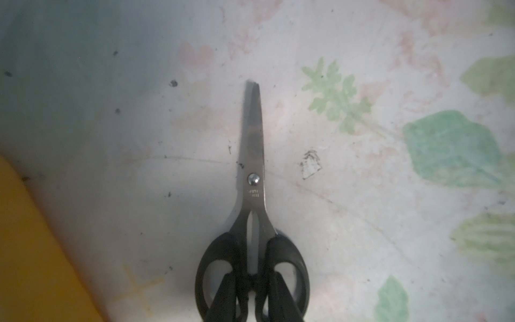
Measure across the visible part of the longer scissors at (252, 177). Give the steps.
Physical span ≈ 9.4 cm
Opposite edges: (252, 85), (252, 290)
Span in the image = 290 − 85 = 205 px
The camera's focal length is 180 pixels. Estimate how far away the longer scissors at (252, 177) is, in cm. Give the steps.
Distance = focal length × physical span / span in the image = 180 × 9.4 / 205 = 8.3 cm
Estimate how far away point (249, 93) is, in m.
0.08
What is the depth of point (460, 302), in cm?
9.4
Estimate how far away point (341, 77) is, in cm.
8.0
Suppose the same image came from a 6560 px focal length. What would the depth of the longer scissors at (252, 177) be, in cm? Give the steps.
Distance = focal length × physical span / span in the image = 6560 × 9.4 / 205 = 300.8 cm
